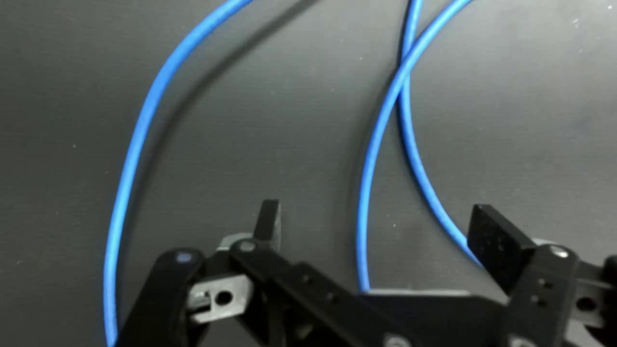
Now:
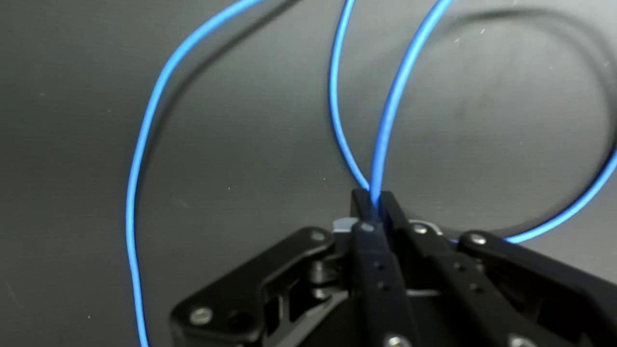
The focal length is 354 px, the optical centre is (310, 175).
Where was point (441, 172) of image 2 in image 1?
[557, 206]
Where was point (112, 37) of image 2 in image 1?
[76, 37]
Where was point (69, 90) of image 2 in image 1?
[12, 119]
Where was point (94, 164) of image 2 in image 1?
[54, 225]
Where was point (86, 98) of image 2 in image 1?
[38, 129]
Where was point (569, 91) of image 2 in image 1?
out of view
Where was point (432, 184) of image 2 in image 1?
[545, 223]
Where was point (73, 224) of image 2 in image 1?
[23, 317]
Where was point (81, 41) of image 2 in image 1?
[29, 45]
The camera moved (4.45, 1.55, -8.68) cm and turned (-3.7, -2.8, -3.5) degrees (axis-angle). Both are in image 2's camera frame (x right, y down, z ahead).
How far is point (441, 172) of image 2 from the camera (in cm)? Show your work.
Same point in image 1: (557, 206)
Lens distortion: small
Without the rotation = (557, 206) rotated by (3.7, 2.8, 3.5) degrees = (581, 200)
Disparity in x = 581 - 441 = 140 px
Pixels from centre = 581 - 310 = 271 px
Depth = (focal length × move right - pixels from centre × move ahead) / disparity = (354 × 4.45 - 271 × (-8.68)) / 140 = (1575.3 - (-2352.28)) / 140 = 3927.58 / 140 = 28.1 cm
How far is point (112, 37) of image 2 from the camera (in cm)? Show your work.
Same point in image 1: (76, 37)
Lens distortion: small
Without the rotation = (76, 37) rotated by (3.7, 2.8, 3.5) degrees = (103, 1)
Disparity in y = 1 - 37 = -36 px
Pixels from centre = 1 - 175 = -174 px
Depth = (focal length × move down - pixels from centre × move ahead) / disparity = (354 × 1.55 - (-174) × (-8.68)) / (-36) = (548.7 - 1510.32) / (-36) = -961.62 / (-36) = 26.7 cm
